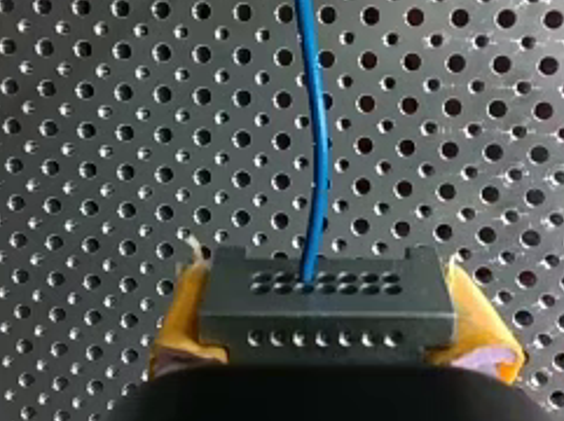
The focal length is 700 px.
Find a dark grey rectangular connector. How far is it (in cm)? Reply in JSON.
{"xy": [370, 316], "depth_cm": 11.0}
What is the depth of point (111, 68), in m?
0.35
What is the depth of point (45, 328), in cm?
38.6
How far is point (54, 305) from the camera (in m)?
0.38
